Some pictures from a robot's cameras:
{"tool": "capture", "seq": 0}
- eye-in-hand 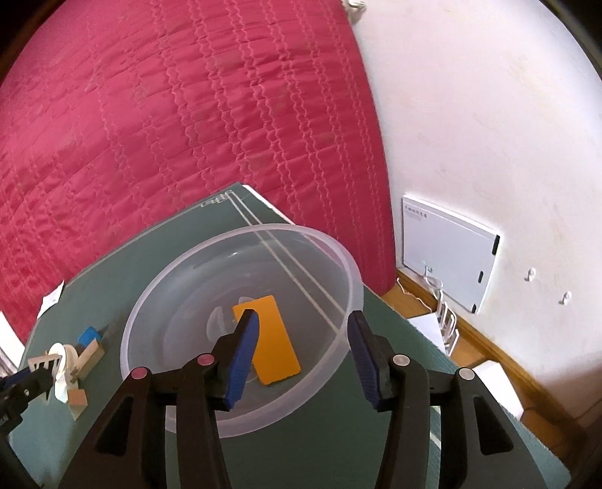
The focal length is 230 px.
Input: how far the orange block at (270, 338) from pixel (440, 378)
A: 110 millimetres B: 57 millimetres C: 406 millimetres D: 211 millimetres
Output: A
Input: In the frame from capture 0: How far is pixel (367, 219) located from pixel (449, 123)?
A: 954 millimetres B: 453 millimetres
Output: B
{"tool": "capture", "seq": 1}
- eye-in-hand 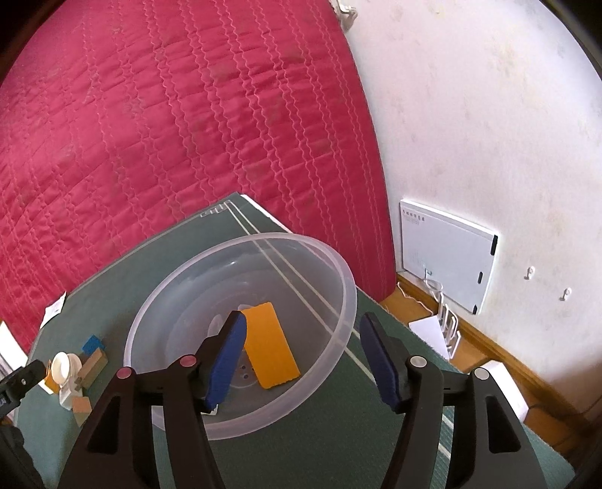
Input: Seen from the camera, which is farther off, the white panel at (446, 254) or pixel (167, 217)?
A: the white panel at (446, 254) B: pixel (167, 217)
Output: A
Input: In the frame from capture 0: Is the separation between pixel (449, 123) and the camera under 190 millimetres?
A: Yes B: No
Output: B
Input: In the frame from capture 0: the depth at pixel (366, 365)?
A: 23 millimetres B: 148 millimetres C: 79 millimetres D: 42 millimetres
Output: C
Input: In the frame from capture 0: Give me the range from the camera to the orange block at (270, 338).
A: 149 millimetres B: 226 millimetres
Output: A
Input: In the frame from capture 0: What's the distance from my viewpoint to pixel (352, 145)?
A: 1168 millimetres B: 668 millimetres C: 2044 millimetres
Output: B
